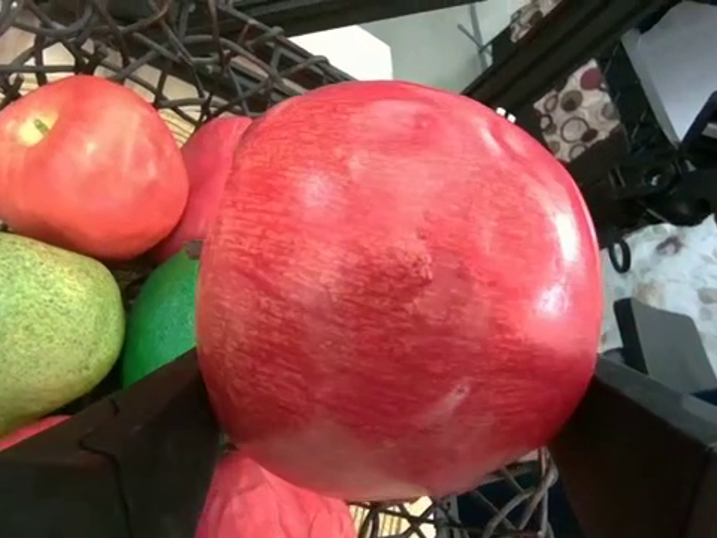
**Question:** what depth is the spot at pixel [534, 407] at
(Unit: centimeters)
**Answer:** 7.6 cm

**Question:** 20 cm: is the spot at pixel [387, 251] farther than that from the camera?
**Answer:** No

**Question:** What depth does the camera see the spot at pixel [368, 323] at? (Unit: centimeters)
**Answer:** 7.1 cm

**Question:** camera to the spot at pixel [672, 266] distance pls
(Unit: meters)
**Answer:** 1.911 m

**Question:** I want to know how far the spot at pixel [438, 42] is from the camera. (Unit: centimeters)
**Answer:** 256.8 cm

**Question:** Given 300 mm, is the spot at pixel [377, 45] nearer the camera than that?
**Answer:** No

